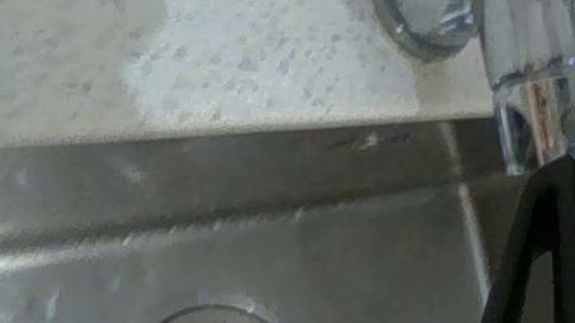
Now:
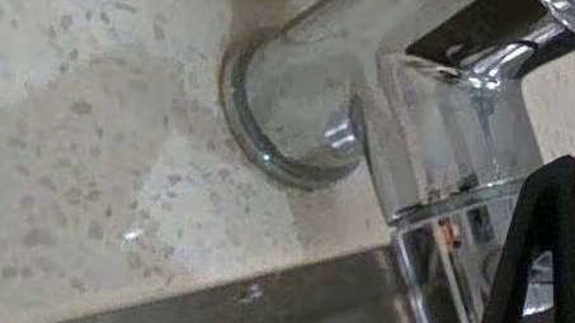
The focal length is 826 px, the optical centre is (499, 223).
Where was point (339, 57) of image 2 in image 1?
out of view
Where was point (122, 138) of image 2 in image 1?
[302, 3]
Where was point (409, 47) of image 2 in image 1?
out of view
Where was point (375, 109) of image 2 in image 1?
out of view
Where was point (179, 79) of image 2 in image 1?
out of view
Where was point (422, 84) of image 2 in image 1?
out of view
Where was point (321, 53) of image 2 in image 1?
out of view
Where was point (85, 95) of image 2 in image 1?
out of view
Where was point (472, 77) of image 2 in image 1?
out of view
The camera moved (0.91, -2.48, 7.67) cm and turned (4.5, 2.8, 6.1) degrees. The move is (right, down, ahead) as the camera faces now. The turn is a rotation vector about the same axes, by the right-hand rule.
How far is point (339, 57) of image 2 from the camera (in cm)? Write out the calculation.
In image 1: out of view, so can't triangulate
Depth by eye ≈ 23.6 cm
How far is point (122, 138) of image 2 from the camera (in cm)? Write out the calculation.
In image 1: (302, 3)
Lens distortion: small
Without the rotation = (302, 3) rotated by (-4.5, -2.8, -6.1) degrees = (244, 93)
Parallax in x = 244 - 122 = 122 px
Pixels from centre = 244 - 499 = -255 px
Depth = (focal length × move right - pixels from centre × move ahead) / parallax = (826 × 0.91 - (-255) × 7.67) / 122 = (751.66 - (-1955.85)) / 122 = 2707.51 / 122 = 22.2 cm
